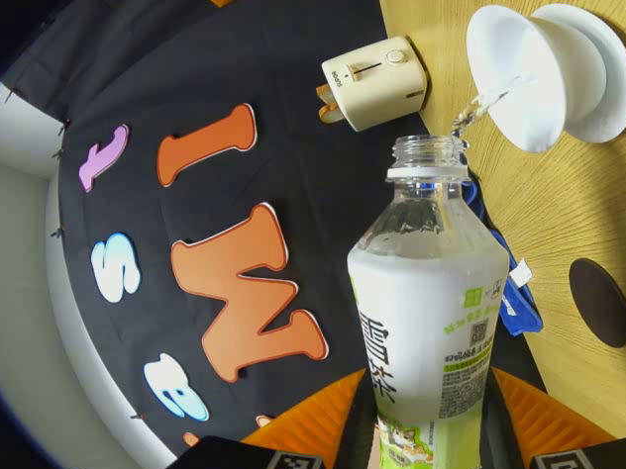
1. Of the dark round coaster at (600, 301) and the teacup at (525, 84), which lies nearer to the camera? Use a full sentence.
Of the dark round coaster at (600, 301) and the teacup at (525, 84), the one in front from the camera's view is the teacup.
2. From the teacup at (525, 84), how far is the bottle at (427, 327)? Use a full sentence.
The direct distance between the teacup at (525, 84) and the bottle at (427, 327) works out to 4.7 inches.
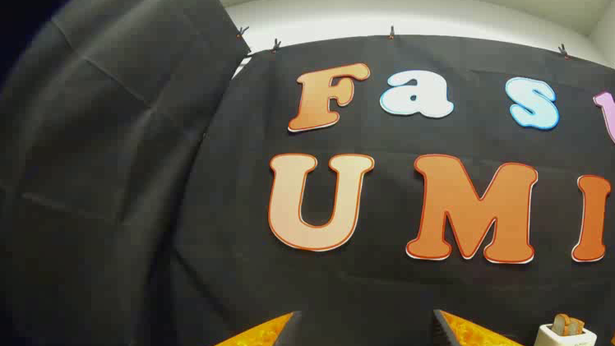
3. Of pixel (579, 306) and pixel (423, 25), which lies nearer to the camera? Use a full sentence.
Of pixel (579, 306) and pixel (423, 25), the one in front from the camera's view is pixel (579, 306).
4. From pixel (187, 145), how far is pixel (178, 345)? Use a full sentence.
The direct distance between pixel (187, 145) and pixel (178, 345) works out to 31.1 inches.
